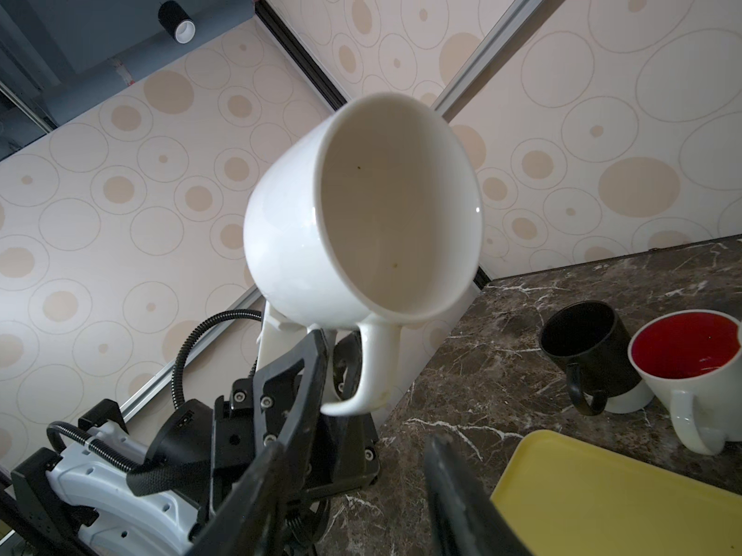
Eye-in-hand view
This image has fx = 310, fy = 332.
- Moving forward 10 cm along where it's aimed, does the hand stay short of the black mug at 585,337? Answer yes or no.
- Yes
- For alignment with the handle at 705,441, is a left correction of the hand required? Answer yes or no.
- No
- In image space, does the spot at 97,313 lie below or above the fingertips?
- Above
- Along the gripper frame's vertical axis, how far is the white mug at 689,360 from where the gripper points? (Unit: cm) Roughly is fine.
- Down 13 cm
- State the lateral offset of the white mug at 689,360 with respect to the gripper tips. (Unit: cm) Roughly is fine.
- Right 35 cm
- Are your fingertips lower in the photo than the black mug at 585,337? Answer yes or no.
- Yes
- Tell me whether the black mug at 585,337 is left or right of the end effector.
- Right
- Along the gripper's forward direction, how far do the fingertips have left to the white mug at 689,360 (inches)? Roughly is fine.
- 7 in
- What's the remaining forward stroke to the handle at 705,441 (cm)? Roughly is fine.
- 12 cm
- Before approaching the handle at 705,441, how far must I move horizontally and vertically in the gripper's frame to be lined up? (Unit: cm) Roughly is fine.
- Right 31 cm, then down 16 cm
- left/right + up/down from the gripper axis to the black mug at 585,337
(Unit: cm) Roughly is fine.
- Right 30 cm, then down 16 cm
